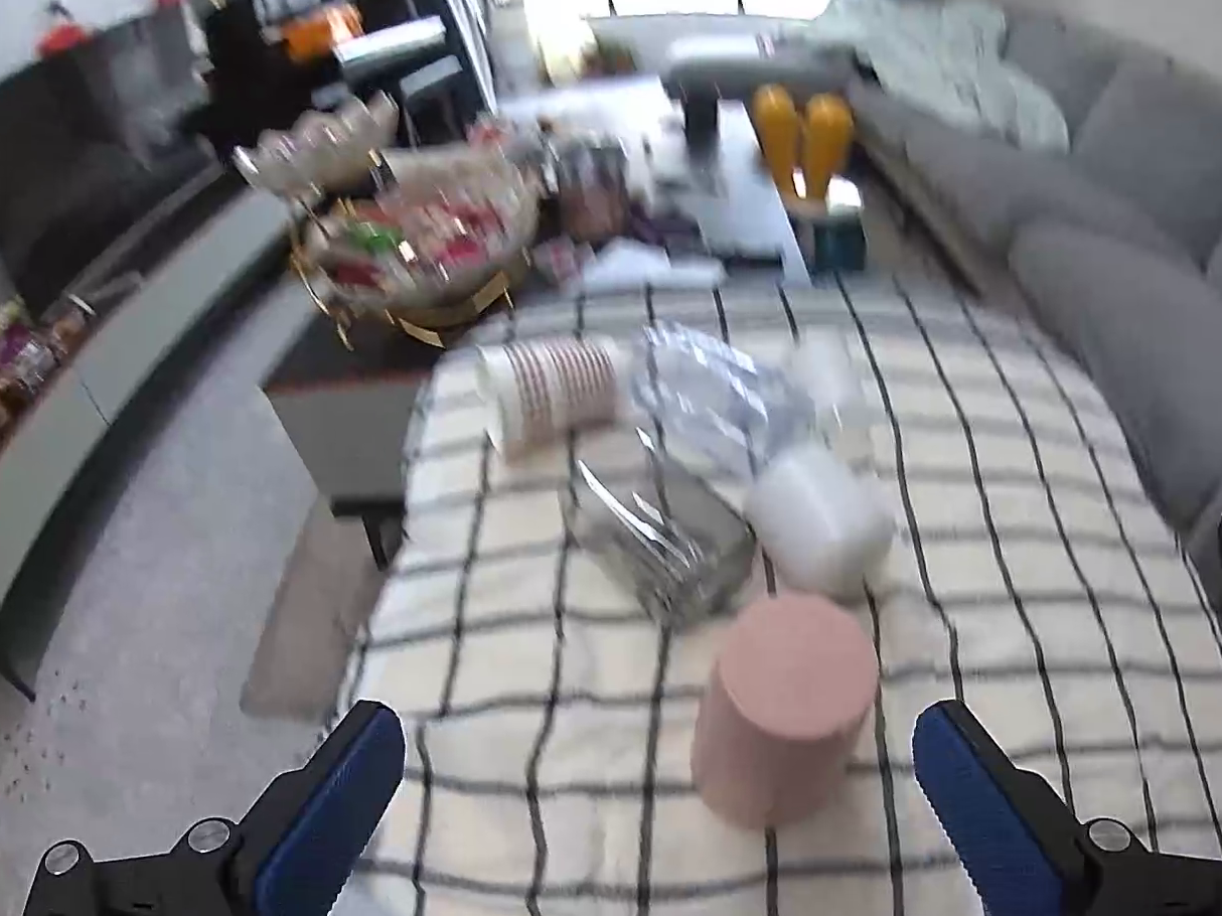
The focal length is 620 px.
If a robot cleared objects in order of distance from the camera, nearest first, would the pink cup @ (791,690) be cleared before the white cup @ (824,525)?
Yes
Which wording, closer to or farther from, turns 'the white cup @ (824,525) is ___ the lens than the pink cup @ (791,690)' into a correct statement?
Farther from
